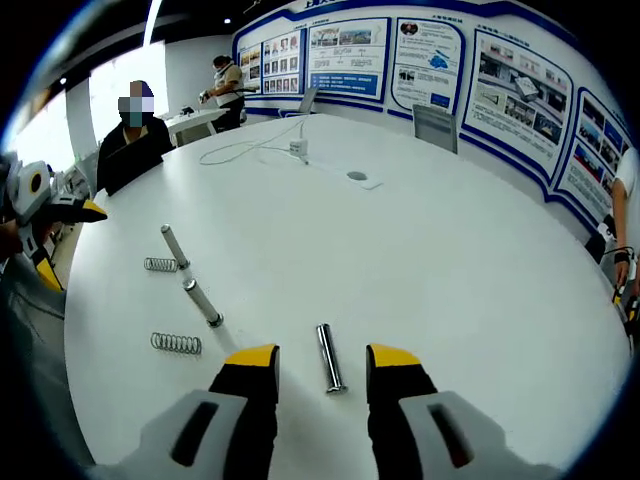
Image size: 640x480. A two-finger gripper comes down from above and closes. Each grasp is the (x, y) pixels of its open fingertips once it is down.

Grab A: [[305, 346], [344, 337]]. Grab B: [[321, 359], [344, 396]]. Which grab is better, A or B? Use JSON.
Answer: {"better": "A", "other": "finger_hits_object"}

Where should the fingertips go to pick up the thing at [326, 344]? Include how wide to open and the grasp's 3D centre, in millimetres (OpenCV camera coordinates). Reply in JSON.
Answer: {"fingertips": [[327, 316], [335, 404]], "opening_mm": 77, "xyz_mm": [6, 87, 150]}

